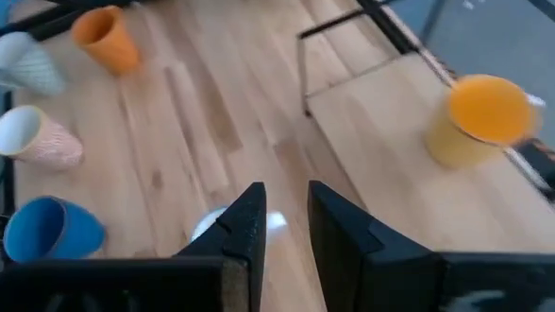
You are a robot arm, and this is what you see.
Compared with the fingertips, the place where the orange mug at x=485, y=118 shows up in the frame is higher.
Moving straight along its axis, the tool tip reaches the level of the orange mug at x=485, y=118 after 21.7 centimeters.
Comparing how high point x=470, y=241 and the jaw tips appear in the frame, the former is lower.
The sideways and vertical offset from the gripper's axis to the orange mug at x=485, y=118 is 23.1 centimeters right and 3.4 centimeters down.
